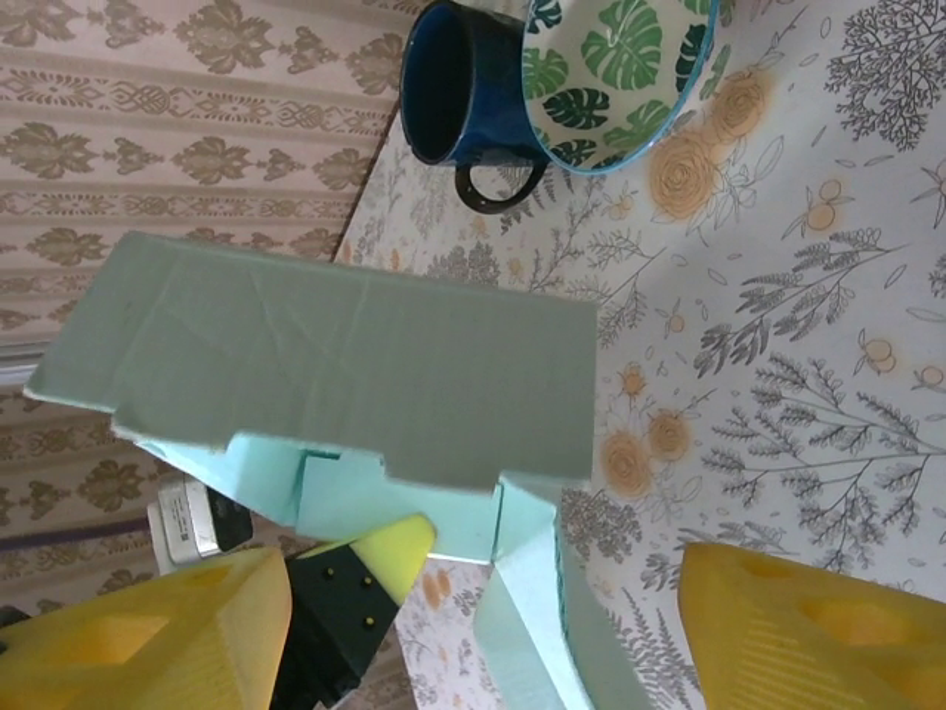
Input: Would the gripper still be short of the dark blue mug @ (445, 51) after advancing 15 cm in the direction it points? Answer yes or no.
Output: Yes
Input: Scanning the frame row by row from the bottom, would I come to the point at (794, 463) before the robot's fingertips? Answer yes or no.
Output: No
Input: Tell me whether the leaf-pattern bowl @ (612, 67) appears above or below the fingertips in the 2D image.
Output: Above
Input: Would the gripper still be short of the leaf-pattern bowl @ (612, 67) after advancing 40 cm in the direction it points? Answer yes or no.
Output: No
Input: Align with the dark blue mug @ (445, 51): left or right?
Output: Left
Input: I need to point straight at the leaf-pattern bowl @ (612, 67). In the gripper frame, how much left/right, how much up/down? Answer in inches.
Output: Right: 2.9 in, up: 3.2 in
